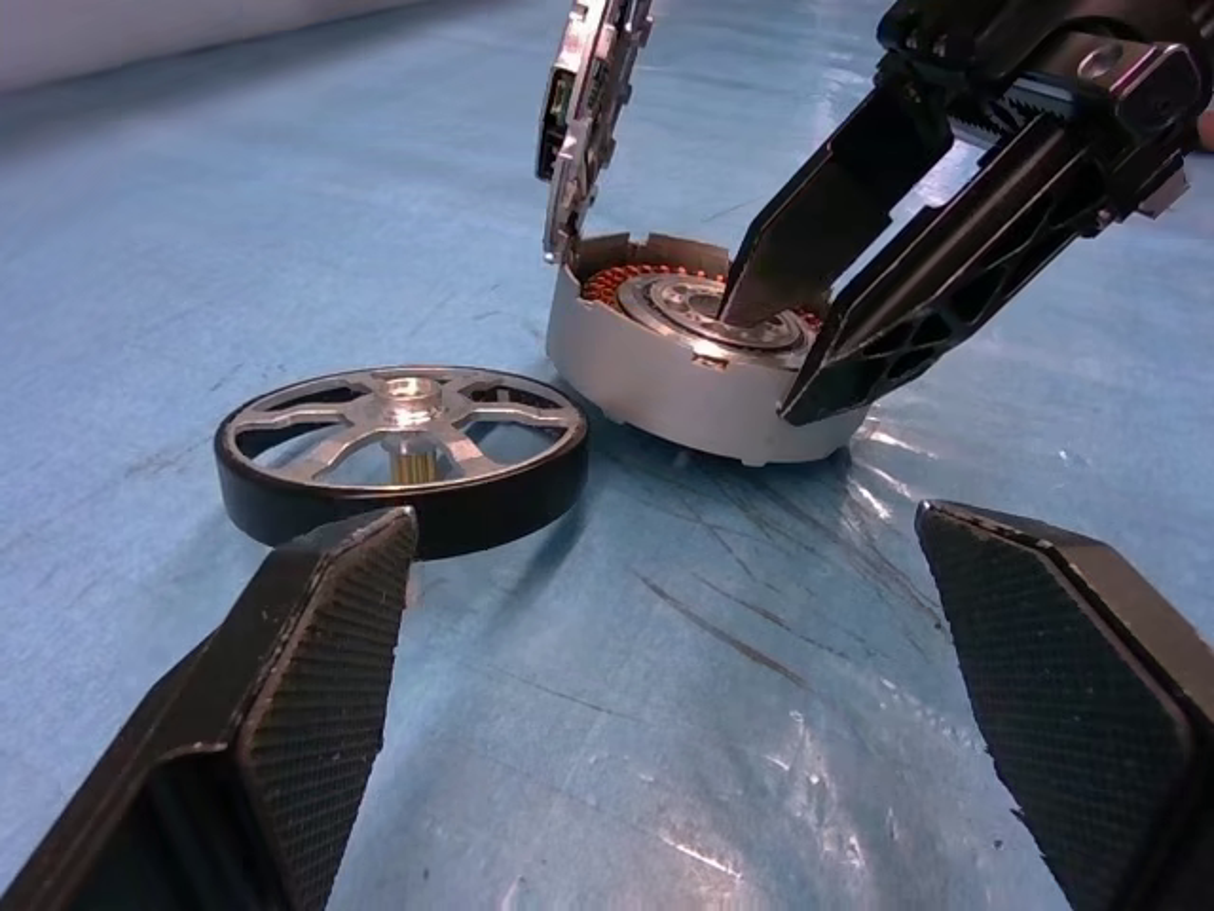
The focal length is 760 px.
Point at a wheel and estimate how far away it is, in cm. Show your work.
Location: (300, 465)
Opposite edges: (219, 463), (587, 463)
Size in the image = 587 - 219 = 368 px
Real size ≈ 7.6 cm
Depth = focal length · real size / size in the image = 760 · 7.6 / 368 = 15.7 cm
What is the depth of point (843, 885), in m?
0.124
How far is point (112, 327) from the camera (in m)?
0.253
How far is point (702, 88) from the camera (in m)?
0.529
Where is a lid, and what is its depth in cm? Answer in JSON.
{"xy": [609, 29], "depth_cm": 15.0}
